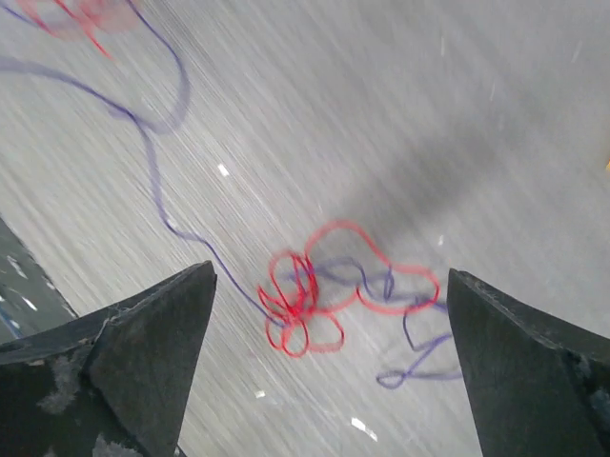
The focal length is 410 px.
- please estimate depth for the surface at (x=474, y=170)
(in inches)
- 11.1 inches
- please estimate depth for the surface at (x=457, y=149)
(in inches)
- 11.2 inches
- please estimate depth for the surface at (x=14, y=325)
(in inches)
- 15.5 inches
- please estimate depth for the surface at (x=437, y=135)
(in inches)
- 11.2 inches
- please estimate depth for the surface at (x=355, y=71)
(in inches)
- 11.6 inches
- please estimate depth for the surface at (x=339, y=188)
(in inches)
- 12.1 inches
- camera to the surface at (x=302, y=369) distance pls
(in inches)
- 13.2 inches
